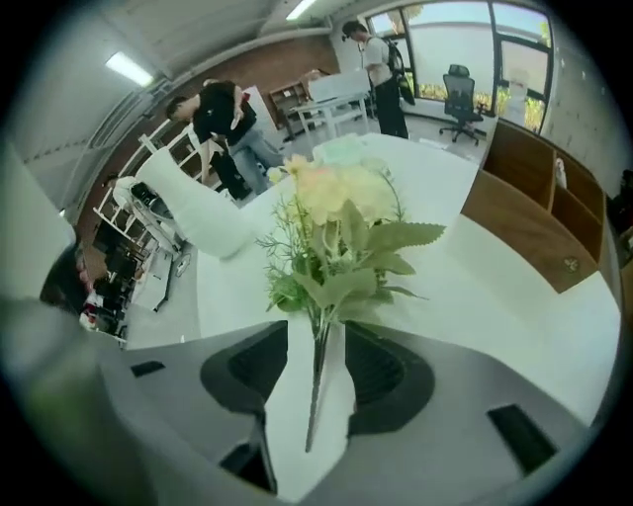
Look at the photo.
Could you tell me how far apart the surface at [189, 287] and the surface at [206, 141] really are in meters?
1.65 m
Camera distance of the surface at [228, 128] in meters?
1.06 m
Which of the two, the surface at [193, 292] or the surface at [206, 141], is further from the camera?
The surface at [193, 292]
